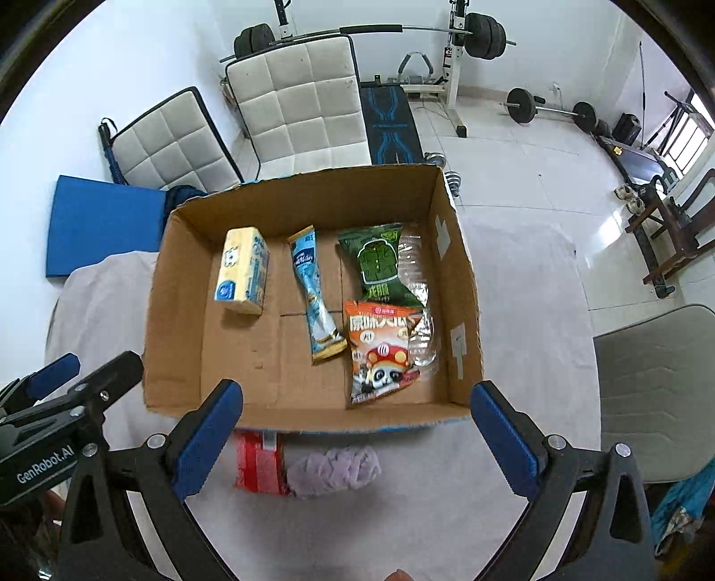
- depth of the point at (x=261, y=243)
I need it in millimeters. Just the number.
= 321
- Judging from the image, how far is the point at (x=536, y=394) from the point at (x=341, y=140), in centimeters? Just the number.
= 90.7
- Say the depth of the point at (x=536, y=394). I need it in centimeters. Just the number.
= 27.2
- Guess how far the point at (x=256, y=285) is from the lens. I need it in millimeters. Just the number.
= 311
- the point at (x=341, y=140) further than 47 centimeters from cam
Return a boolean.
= true
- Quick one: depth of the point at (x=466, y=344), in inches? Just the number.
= 9.2
